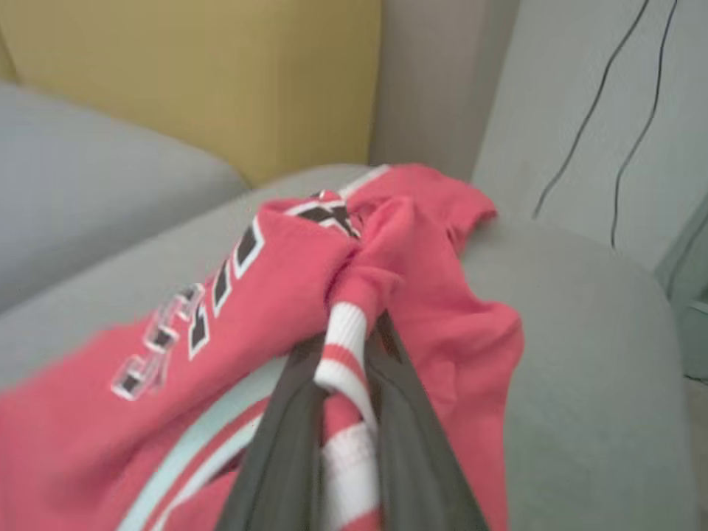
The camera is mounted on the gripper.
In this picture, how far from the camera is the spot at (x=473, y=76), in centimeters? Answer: 72.2
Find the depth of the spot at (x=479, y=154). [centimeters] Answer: 101.7
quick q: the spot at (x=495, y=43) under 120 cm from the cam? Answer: yes
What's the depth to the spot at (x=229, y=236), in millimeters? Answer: 368
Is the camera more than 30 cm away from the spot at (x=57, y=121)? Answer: yes
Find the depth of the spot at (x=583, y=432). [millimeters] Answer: 230
